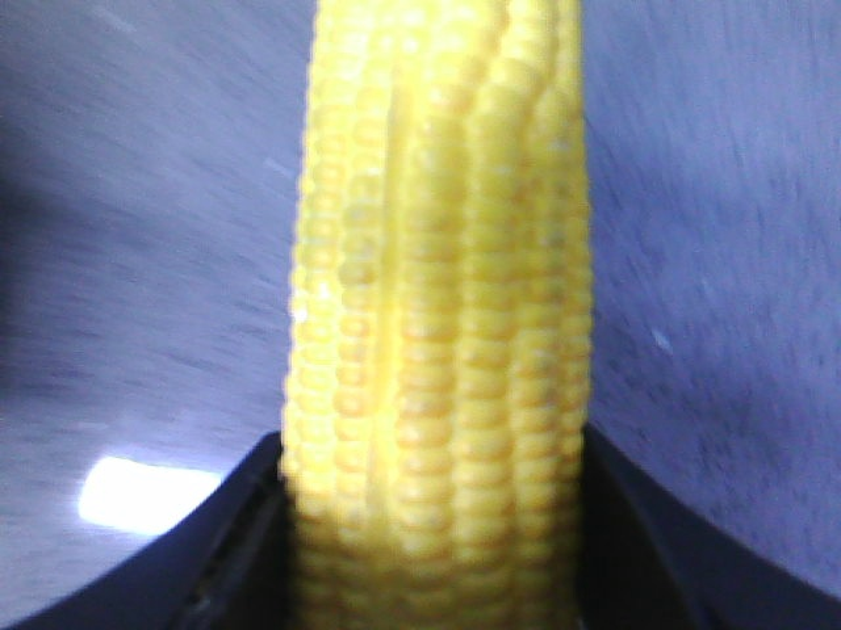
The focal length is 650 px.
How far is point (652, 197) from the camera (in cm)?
24.5
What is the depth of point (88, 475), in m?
0.243
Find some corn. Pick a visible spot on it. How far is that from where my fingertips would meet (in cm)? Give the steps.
Where the fingertips would meet: pixel (432, 477), depth ~ 11.7 cm
Corn: pixel (439, 377), depth ~ 8.0 cm
Ahead = object depth - fingertip depth = 8.0 - 11.7 = -3.7 cm
Right of the fingertips ~ 0.0 cm
Down from the fingertips ~ -2.2 cm
Distance = sqrt(ahead**2 + right**2 + down**2) = sqrt((-3.7)**2 + 0.0**2 + (-2.2)**2) = 4.3 cm
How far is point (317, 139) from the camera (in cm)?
8.9
